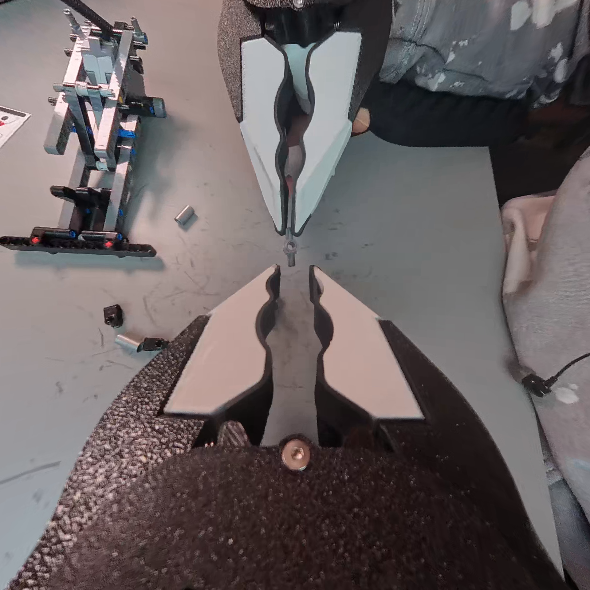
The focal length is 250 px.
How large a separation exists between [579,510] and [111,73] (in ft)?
1.546

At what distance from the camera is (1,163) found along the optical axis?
20.9 cm

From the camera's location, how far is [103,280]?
0.181 metres

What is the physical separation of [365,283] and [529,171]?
13.98 inches

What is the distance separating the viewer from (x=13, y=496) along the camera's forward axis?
0.135 metres

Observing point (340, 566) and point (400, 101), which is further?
point (400, 101)

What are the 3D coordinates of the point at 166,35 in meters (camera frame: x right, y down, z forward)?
(-0.148, -0.299, 0.285)

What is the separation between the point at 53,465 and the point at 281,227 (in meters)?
0.189

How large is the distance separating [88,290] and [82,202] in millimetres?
68

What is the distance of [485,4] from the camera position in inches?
7.75

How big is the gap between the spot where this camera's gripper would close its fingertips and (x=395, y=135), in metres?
0.201

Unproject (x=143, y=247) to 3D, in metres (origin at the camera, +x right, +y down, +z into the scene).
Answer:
(-0.110, -0.035, 0.181)

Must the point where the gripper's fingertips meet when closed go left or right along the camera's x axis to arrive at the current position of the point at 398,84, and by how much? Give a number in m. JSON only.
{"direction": "right", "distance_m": 0.107}

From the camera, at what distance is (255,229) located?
0.679 feet

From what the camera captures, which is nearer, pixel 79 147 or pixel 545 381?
pixel 545 381

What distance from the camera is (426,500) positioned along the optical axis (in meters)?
0.045

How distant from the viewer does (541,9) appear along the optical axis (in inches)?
8.01

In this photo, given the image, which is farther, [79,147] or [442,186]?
[442,186]

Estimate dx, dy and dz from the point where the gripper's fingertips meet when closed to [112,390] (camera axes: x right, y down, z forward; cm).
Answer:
(-11.6, 7.5, 0.5)

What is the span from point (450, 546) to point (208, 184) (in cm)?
24.8

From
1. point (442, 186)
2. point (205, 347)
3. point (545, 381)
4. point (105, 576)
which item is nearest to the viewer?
point (105, 576)

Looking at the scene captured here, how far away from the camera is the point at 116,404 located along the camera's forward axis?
65 mm

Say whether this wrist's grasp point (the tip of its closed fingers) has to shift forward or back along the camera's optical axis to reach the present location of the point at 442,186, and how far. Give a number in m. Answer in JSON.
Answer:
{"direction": "forward", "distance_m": 0.086}

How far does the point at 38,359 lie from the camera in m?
0.160

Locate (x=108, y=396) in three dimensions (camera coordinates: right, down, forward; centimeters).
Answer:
(-11.7, 6.4, 15.6)

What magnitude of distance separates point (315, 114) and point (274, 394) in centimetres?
16.6

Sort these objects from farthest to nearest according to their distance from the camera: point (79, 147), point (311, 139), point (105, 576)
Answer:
point (79, 147) > point (311, 139) > point (105, 576)
